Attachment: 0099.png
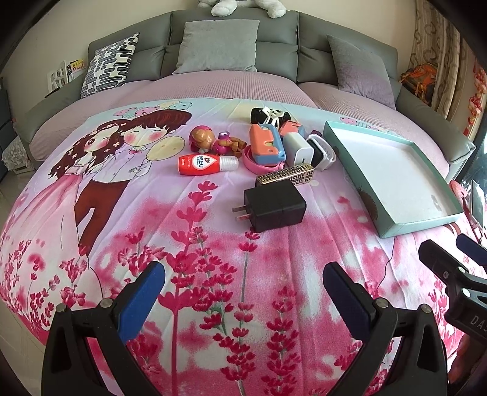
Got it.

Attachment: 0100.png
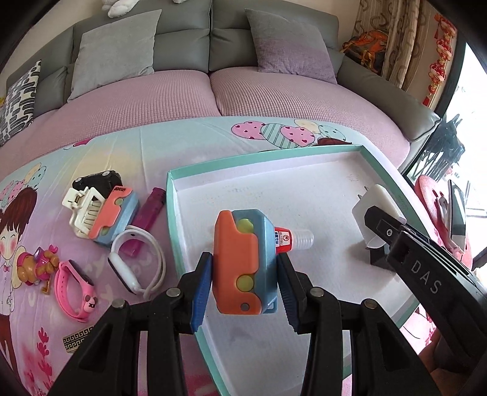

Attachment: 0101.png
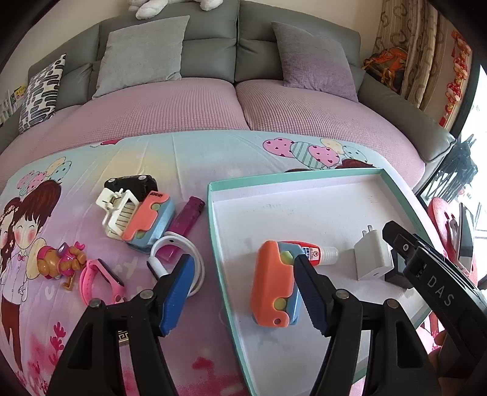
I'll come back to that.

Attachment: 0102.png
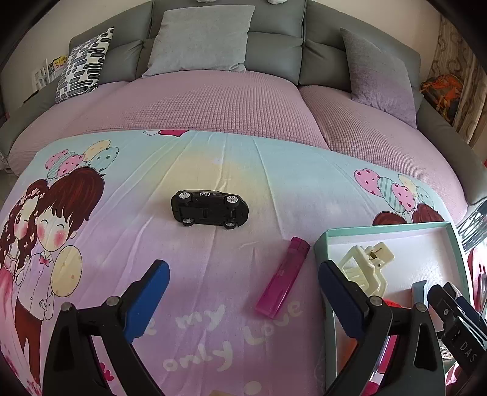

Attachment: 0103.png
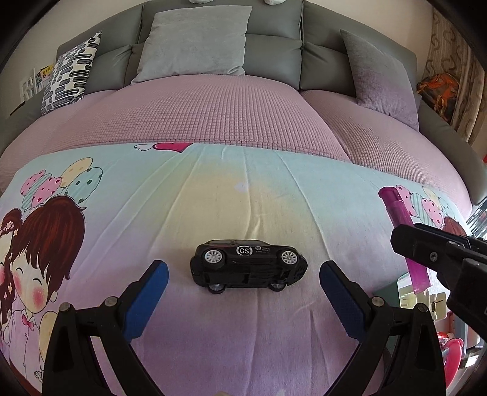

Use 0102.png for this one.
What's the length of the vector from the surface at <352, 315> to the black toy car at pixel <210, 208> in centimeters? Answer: 13.9cm
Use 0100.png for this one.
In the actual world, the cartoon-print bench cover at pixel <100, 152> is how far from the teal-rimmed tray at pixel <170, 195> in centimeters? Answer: 19.5cm
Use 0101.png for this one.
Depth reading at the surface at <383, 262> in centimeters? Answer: 13.4cm
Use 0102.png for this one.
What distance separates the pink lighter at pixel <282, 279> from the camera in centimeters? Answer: 15.1cm
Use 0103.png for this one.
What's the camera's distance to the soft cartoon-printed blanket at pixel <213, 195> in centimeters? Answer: 16.7cm
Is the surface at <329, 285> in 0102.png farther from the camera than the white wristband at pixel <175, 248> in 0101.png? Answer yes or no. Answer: No
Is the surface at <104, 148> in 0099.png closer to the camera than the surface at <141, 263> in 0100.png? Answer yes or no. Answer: No
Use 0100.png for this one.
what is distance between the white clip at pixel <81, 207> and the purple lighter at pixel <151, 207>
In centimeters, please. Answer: 7.5cm
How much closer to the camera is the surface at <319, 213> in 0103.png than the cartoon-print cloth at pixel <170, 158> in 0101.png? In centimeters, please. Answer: 9.4cm
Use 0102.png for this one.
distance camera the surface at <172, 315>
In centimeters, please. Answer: 13.2cm
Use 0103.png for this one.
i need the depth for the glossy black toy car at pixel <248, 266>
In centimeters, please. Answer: 10.3cm
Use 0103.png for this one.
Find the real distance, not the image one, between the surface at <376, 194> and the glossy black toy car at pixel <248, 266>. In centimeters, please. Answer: 19.3cm
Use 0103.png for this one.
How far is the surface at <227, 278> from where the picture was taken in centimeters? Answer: 10.8cm
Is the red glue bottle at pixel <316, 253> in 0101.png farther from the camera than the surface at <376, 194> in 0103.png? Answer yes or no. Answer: No
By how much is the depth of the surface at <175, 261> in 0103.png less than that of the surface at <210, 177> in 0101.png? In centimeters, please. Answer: 11.5cm
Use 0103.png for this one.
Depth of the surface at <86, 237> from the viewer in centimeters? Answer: 12.4cm
